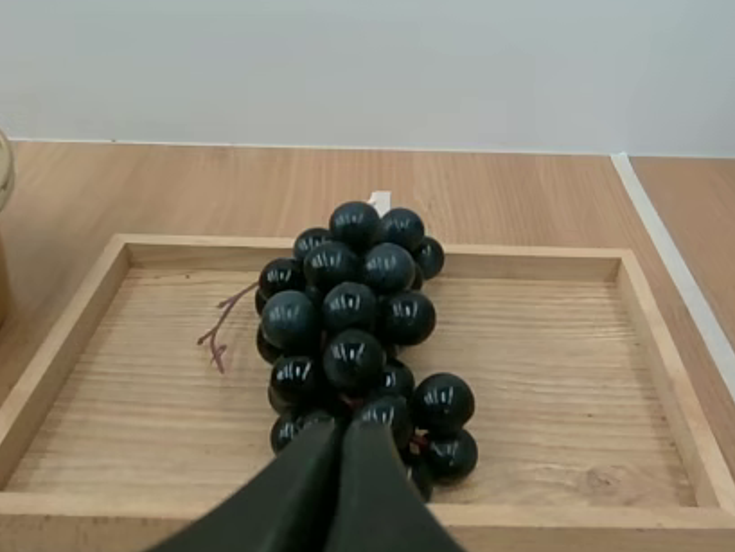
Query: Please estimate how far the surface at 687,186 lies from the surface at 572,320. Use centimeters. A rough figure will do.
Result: roughly 18 cm
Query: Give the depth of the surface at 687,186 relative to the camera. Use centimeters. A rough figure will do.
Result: roughly 44 cm
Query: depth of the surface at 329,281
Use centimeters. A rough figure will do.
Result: roughly 27 cm
